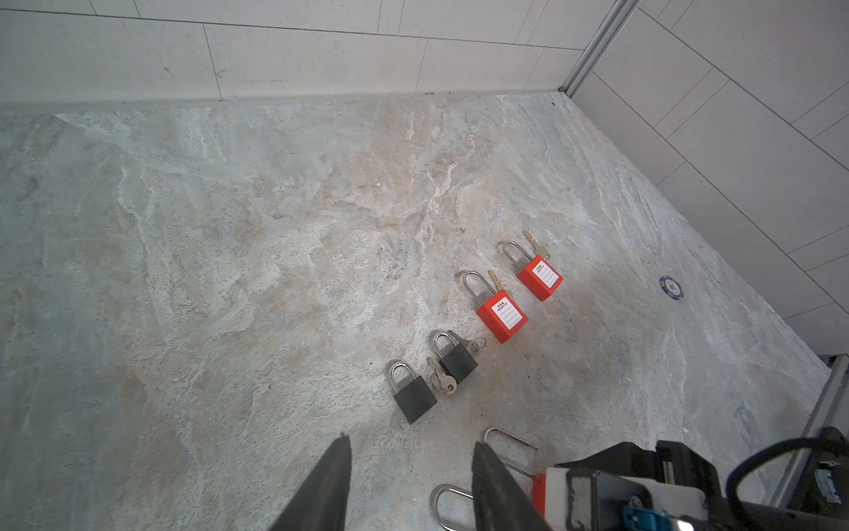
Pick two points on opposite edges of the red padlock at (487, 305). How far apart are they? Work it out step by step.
Real size ≈ 4.3 cm
Edges: (477, 314), (505, 291)
Size in the image = sqrt((505 - 477)^2 + (314 - 291)^2) = 36 px
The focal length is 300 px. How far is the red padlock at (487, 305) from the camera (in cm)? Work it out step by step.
Depth = focal length * real size / size in the image = 300 * 4.3 / 36 = 35.8 cm
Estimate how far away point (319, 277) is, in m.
0.32
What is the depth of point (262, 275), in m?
0.30
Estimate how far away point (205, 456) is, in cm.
22.3
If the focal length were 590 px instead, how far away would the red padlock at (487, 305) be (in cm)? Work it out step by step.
Depth = focal length * real size / size in the image = 590 * 4.3 / 36 = 70.5 cm
